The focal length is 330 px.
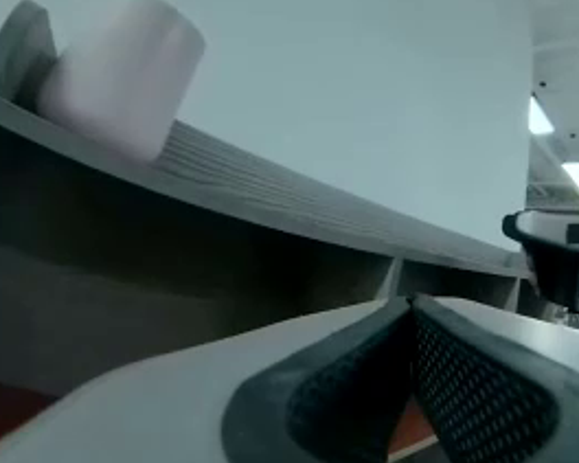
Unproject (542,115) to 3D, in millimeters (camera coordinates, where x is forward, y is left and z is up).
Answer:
(1850, -1843, 781)

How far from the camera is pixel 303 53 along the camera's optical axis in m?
0.378

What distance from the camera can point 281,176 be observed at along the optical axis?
37.8 centimetres

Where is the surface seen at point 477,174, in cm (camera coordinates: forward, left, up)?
(62.1, -39.4, 10.7)

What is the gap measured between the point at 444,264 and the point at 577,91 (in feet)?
9.923

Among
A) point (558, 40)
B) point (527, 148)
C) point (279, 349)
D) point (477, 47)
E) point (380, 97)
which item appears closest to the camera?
point (279, 349)

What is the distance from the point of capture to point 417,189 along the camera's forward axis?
0.521 meters

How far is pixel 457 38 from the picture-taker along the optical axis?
54.1 centimetres

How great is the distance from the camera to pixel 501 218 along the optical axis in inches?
27.57

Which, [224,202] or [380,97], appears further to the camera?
[380,97]

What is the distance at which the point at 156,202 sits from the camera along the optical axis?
1.067 feet

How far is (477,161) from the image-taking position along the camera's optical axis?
24.31 inches

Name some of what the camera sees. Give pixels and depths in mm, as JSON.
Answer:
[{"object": "cup", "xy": [119, 80], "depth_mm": 178}]

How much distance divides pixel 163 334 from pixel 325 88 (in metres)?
0.336

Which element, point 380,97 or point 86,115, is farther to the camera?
point 380,97

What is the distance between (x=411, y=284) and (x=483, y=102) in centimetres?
45.4

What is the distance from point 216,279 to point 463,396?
0.310 meters

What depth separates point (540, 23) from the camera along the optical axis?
4.735ft
